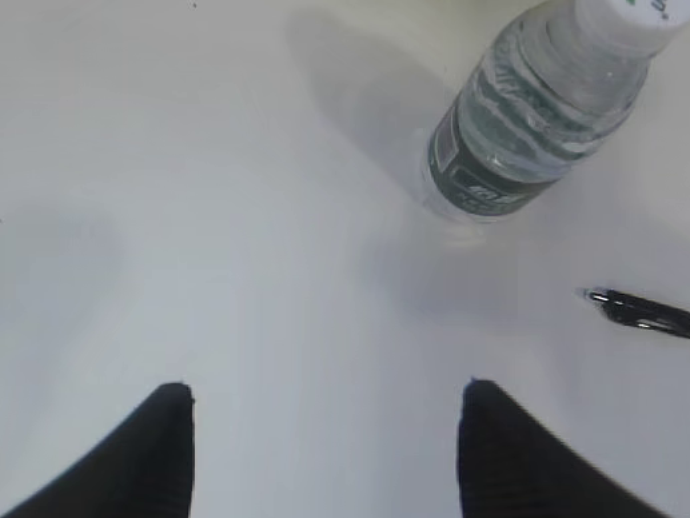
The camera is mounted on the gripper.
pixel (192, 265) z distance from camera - 32.8 centimetres
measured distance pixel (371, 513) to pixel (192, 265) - 14.8 centimetres
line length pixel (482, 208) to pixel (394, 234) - 5.0 centimetres
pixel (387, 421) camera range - 32.5 centimetres
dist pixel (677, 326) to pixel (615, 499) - 30.3 centimetres
